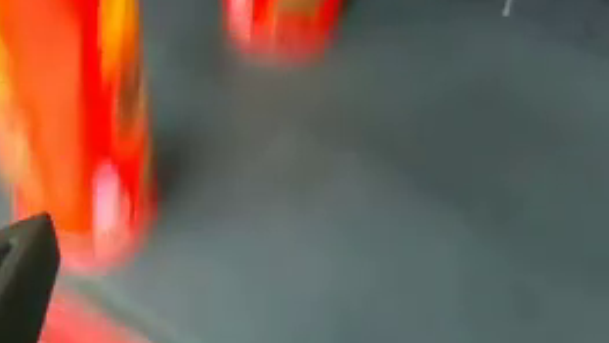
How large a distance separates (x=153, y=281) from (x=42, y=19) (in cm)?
13.8

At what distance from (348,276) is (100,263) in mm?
112

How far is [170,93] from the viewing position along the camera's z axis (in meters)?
0.407

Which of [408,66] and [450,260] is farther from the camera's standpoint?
[408,66]

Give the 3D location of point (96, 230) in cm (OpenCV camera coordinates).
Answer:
(-8.9, 2.6, 32.0)

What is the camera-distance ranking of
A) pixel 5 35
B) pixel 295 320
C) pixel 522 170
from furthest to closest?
pixel 522 170 → pixel 295 320 → pixel 5 35

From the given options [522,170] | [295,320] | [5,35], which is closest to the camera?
[5,35]

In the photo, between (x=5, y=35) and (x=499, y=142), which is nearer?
(x=5, y=35)

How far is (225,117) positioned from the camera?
39.9 cm

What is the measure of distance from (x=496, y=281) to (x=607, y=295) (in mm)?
52

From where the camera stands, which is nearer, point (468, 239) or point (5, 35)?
point (5, 35)

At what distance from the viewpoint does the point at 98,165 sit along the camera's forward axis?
0.957 ft

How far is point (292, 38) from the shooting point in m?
0.426

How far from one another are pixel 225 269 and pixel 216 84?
4.64 inches

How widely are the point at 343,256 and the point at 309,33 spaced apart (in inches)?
5.46

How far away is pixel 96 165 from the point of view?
0.955 feet

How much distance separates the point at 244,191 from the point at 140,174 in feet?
0.213

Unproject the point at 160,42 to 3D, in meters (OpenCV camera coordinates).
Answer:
(-0.080, -0.070, 0.432)

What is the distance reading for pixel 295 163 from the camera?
0.381 m

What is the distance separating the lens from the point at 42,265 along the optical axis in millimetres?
117

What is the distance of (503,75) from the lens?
0.436 metres

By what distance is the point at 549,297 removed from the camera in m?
0.345

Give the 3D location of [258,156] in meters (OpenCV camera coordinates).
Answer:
(-0.023, -0.006, 0.382)
